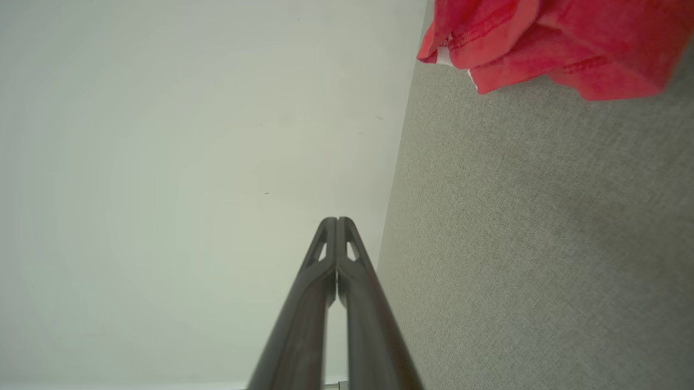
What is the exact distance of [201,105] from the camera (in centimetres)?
50.3

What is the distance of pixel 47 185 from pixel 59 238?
134 mm

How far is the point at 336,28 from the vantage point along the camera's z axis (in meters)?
0.462

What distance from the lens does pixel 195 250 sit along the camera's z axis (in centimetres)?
65.4

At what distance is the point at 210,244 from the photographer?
2.138 feet

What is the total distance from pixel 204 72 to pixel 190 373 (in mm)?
930

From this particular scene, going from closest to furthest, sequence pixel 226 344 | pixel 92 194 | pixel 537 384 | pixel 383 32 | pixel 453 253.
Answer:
pixel 537 384 → pixel 453 253 → pixel 383 32 → pixel 92 194 → pixel 226 344

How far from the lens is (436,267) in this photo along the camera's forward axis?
0.265 m

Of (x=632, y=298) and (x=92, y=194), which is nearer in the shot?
(x=632, y=298)

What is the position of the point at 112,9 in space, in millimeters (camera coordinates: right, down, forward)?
(-367, -292, 413)

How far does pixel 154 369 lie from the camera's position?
0.841 m

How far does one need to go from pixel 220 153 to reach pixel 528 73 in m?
0.550

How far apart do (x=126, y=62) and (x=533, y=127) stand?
592 millimetres

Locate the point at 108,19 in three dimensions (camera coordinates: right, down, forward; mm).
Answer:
(-380, -279, 419)

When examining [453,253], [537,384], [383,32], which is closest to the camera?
[537,384]

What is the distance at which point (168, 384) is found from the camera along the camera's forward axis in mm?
884

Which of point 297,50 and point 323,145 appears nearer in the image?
point 297,50

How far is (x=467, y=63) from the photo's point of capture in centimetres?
15.1

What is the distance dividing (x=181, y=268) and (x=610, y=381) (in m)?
0.770

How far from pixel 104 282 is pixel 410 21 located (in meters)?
0.891

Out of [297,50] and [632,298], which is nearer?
[632,298]

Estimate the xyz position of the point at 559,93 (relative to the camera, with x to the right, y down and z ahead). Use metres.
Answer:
(0.107, -0.051, 0.137)

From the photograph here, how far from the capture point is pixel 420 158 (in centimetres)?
31.8
